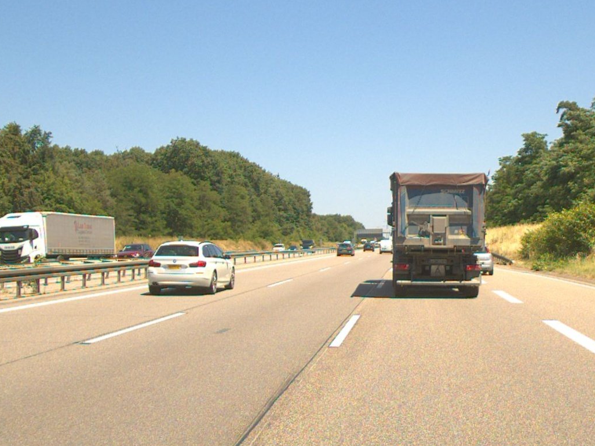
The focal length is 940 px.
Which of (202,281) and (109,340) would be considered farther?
(202,281)

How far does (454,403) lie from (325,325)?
337 inches

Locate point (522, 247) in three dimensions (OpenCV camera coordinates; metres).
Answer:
(16.59, 1.70, 67.90)

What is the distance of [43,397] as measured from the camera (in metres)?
9.62

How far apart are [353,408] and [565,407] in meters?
2.00

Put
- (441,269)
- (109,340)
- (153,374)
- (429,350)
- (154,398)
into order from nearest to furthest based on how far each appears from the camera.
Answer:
1. (154,398)
2. (153,374)
3. (429,350)
4. (109,340)
5. (441,269)

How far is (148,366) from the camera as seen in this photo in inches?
470

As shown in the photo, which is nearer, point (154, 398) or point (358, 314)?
point (154, 398)

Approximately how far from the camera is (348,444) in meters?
7.15

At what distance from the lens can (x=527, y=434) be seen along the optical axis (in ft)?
24.4

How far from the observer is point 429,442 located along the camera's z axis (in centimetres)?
711

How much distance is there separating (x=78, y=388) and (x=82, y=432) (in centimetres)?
242

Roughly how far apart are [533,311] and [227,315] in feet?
22.5

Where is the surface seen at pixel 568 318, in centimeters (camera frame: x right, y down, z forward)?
(552, 187, 1869)

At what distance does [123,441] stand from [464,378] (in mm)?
4570

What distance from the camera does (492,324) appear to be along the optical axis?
57.4 feet

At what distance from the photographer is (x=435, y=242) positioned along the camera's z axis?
24301mm

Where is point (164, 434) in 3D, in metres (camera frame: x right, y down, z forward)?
(-1.07, 1.62, 7.65)

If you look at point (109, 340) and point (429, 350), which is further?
point (109, 340)

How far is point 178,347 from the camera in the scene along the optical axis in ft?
45.9

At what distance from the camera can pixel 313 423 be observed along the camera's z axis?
26.3ft

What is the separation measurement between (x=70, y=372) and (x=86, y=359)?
1.28m

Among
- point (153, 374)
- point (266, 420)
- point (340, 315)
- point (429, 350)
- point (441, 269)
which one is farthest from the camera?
point (441, 269)
